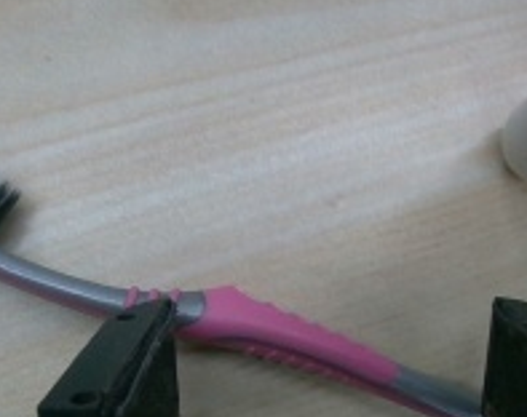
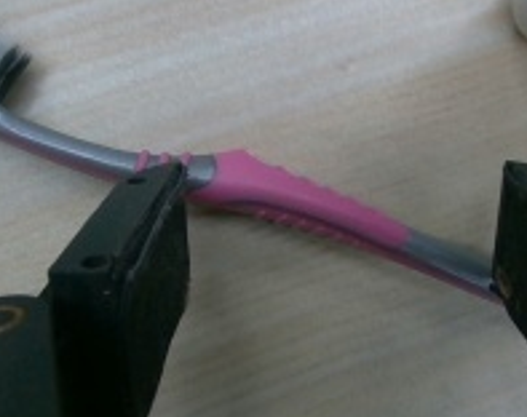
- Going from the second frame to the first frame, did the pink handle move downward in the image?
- yes
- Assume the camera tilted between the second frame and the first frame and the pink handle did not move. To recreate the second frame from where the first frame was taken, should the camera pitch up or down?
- down
